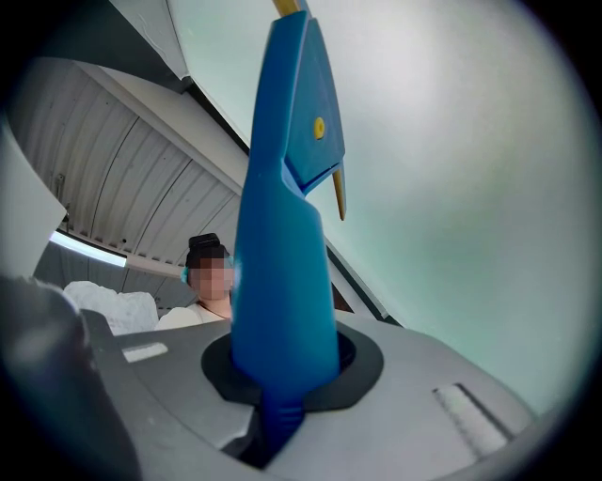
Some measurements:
viewer distance to pixel x=190, y=158 (m): 1.172
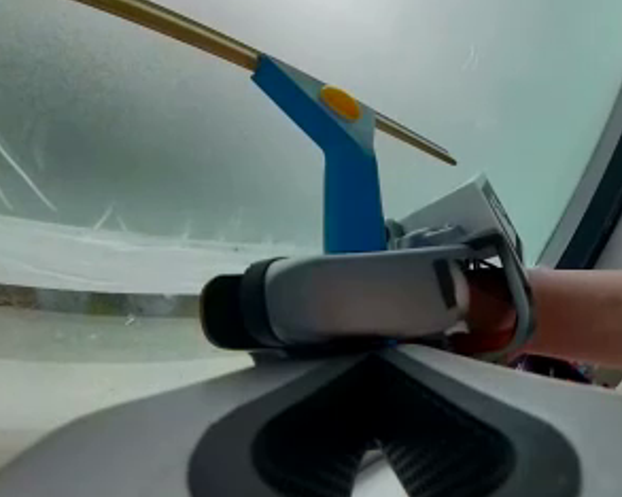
viewer distance to pixel x=438, y=9 (m): 0.201
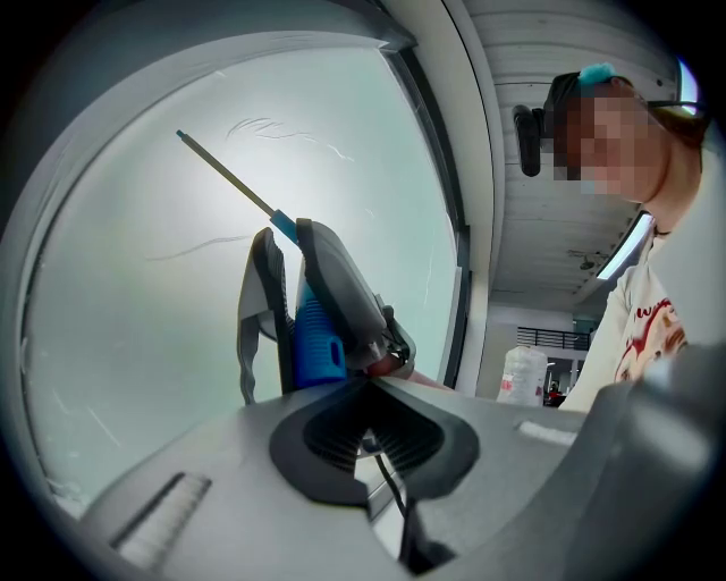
viewer distance to pixel x=440, y=228 (m): 0.849
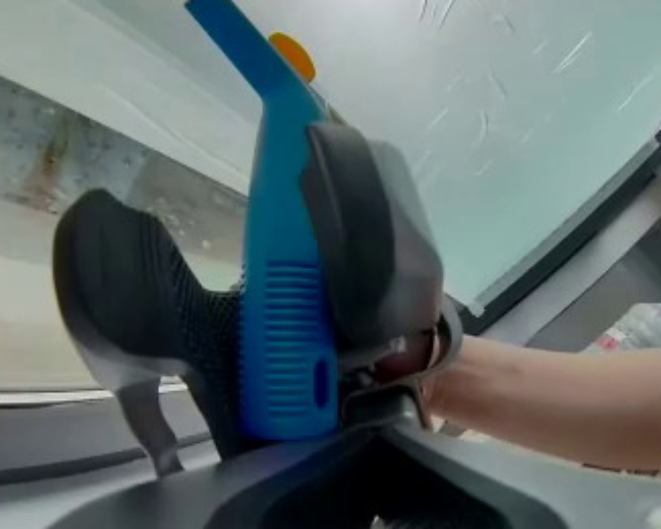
viewer distance to pixel x=487, y=57 (m): 0.225
